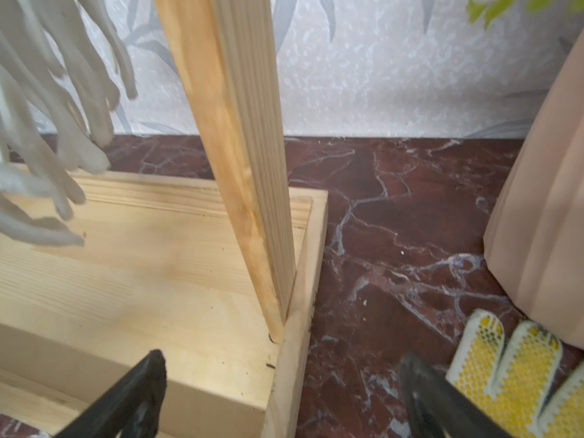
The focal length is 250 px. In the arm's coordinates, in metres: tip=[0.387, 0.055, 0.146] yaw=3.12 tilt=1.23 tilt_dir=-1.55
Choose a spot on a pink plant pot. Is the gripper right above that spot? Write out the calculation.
Pink plant pot: pixel (562, 190)
Spot straight below the gripper: (300, 410)
Gap right in the image: about 0.175 m
Gap up in the image: about 0.091 m
Image right, in the arm's axes = (cos(yaw), sin(yaw)) = (cos(3.12), sin(3.12)) = (-1.000, 0.022)
Image up, in the arm's axes = (-sin(yaw), cos(yaw)) = (-0.022, -1.000)
Move = gap right * image right + gap up * image up = 0.175 * (-1.000, 0.022) + 0.091 * (-0.022, -1.000) = (-0.177, -0.087) m
Target = tip + move = (0.387, 0.055) + (-0.177, -0.087) = (0.210, -0.032) m
Distance to move = sqrt((-0.177)^2 + (-0.087)^2) = 0.197 m
Lined up (within 0.02 m)? 0.197 >= 0.02, so no
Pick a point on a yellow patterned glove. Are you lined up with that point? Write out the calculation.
Yellow patterned glove: pixel (529, 378)
Spot straight below the gripper: (300, 410)
Gap right in the image: about 0.173 m
Gap up in the image: about 0.020 m
Image right, in the arm's axes = (cos(yaw), sin(yaw)) = (cos(3.12), sin(3.12)) = (-1.000, 0.022)
Image up, in the arm's axes = (-sin(yaw), cos(yaw)) = (-0.022, -1.000)
Move = gap right * image right + gap up * image up = 0.173 * (-1.000, 0.022) + 0.020 * (-0.022, -1.000) = (-0.173, -0.016) m
Target = tip + move = (0.387, 0.055) + (-0.173, -0.016) = (0.214, 0.039) m
Distance to move = sqrt((-0.173)^2 + (-0.016)^2) = 0.174 m
Lined up (within 0.02 m)? 0.174 >= 0.02, so no
